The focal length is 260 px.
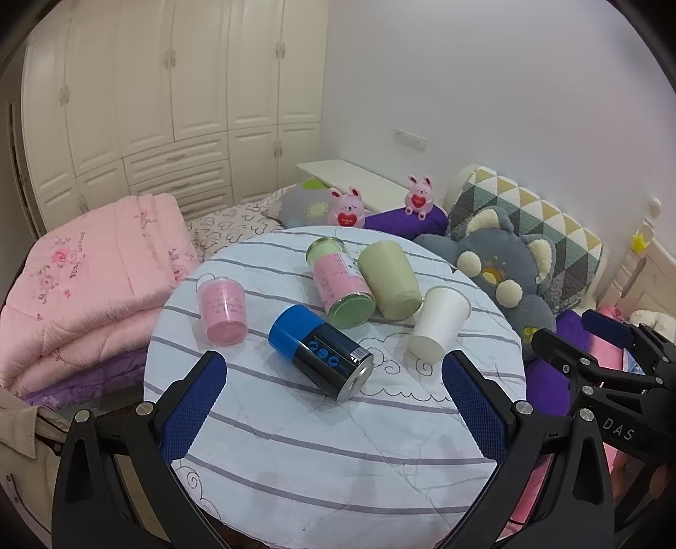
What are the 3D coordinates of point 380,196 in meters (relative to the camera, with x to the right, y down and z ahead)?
(0.258, -0.432, 1.328)

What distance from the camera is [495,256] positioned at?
75.3 centimetres

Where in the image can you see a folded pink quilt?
(85,270)

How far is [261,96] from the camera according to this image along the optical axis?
1.504 meters

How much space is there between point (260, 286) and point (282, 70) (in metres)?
1.872

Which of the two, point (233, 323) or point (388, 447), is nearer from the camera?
point (388, 447)

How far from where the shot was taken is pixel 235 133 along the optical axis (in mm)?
1578

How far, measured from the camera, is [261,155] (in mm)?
1802

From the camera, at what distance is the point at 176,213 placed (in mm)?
1098

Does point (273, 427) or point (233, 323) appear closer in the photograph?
point (273, 427)

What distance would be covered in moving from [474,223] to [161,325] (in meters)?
0.979

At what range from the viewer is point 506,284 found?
0.711 meters

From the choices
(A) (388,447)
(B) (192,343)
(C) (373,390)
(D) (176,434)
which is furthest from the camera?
(B) (192,343)

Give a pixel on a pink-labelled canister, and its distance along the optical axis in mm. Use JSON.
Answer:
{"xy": [343, 288], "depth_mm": 323}

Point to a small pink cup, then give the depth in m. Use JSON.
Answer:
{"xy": [222, 311], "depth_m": 0.290}

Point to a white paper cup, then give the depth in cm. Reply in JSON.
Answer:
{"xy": [440, 323], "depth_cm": 29.7}

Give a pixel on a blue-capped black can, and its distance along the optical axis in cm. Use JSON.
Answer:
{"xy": [323, 345], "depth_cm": 25.9}

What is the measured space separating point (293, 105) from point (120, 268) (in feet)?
5.576

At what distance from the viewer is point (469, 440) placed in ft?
0.734

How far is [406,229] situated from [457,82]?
854 mm

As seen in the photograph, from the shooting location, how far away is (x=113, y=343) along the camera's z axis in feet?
1.812

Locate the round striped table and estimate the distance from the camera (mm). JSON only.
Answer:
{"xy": [321, 439], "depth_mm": 231}

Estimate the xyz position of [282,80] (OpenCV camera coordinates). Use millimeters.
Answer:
(-363, -1457, 1500)
